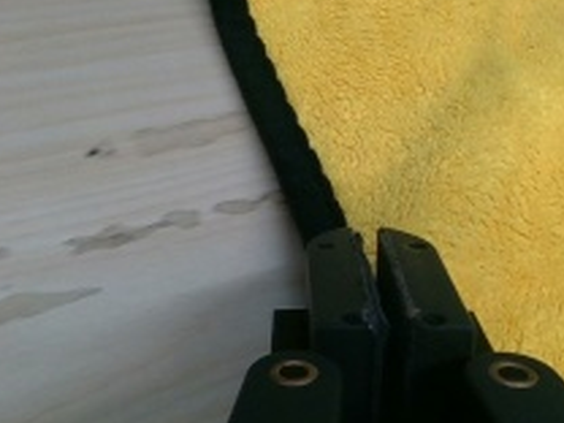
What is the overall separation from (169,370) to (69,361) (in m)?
0.020

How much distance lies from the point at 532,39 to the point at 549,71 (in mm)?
15

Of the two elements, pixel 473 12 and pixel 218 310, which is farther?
pixel 473 12

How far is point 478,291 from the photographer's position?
0.123m

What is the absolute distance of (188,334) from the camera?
0.410ft

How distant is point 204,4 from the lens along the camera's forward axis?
178 millimetres

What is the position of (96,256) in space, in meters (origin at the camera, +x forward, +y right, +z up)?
(0.132, -0.041, -0.010)

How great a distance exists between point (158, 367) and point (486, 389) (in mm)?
74

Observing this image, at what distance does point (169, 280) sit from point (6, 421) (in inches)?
1.62

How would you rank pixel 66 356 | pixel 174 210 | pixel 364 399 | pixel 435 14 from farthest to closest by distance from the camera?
pixel 435 14 → pixel 174 210 → pixel 66 356 → pixel 364 399

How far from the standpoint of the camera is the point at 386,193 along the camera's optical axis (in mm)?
139

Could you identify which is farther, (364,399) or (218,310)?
(218,310)

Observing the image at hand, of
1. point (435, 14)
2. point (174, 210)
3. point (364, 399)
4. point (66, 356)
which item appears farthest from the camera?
point (435, 14)

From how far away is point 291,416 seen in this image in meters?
0.062

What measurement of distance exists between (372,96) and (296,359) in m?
0.108

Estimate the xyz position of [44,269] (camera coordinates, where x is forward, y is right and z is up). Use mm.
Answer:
(130, -51, -13)

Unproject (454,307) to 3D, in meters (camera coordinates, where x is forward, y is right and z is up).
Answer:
(0.079, 0.024, -0.013)

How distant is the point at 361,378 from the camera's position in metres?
0.078

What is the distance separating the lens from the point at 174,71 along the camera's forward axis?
0.163m

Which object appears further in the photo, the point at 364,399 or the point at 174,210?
the point at 174,210

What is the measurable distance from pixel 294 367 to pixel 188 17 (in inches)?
5.14

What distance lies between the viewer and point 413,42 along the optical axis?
17.8 centimetres

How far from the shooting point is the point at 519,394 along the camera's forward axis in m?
0.065
